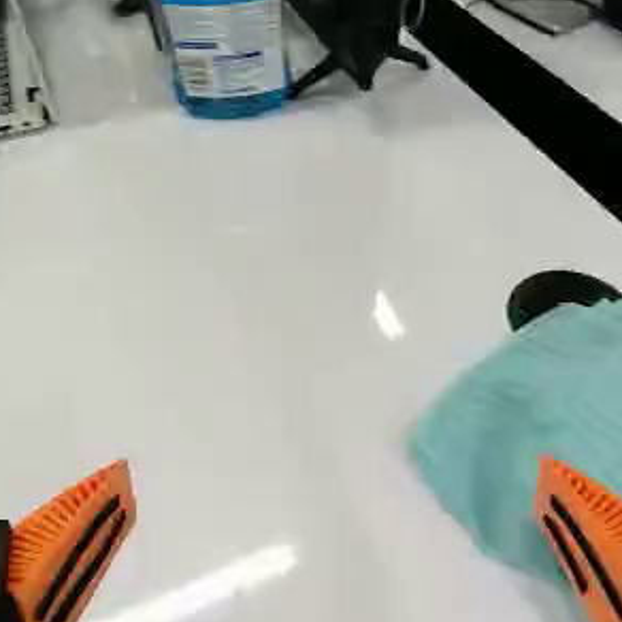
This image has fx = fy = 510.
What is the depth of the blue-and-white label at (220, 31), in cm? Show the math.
Physical size ~ 9.0 cm
Edge pixels: (172, 35), (280, 28)
Size in pixels = sqrt((280 - 172)**2 + (35 - 28)**2) = 108 px
Depth = focal length * physical size / size in pixels = 510 * 9.0 / 108 = 42.5 cm
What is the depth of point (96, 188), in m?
0.424
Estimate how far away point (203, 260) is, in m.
0.378
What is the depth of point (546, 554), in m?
0.256
